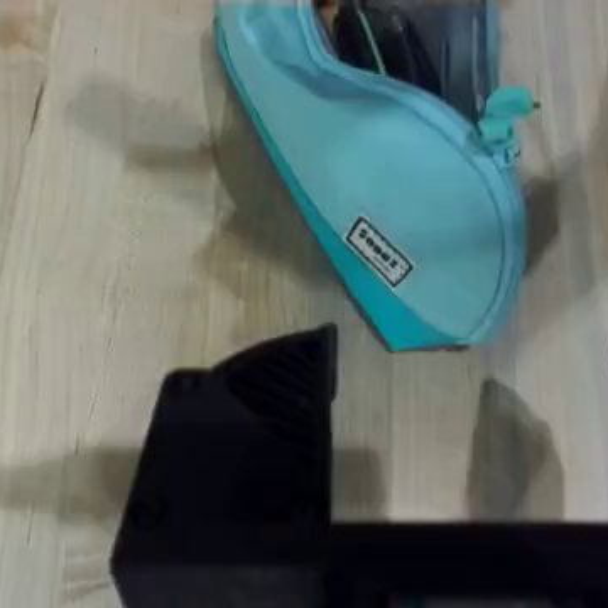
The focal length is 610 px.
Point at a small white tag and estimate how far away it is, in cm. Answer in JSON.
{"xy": [372, 245], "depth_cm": 27.1}
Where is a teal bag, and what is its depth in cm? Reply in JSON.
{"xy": [396, 154], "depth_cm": 24.9}
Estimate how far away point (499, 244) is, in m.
0.247
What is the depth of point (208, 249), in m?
0.301
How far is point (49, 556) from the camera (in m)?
0.247
